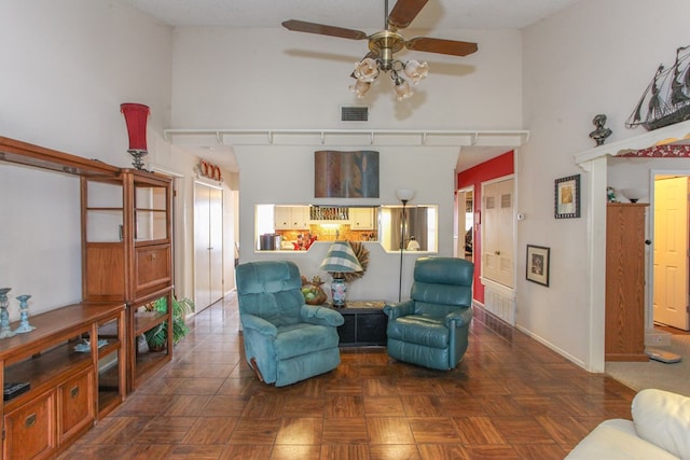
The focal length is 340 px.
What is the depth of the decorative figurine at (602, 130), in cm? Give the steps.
Endpoints: (600, 113), (600, 145)
Physical size ~ 29.3 cm
Apparent size = 145 - 113 = 32 px
Distance = focal length * physical size / apparent size = 340 * 29.3 / 32 = 311.3 cm
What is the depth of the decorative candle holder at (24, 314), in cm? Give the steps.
Endpoints: (25, 294), (25, 333)
Physical size ~ 23.9 cm
Apparent size = 333 - 294 = 39 px
Distance = focal length * physical size / apparent size = 340 * 23.9 / 39 = 208.4 cm
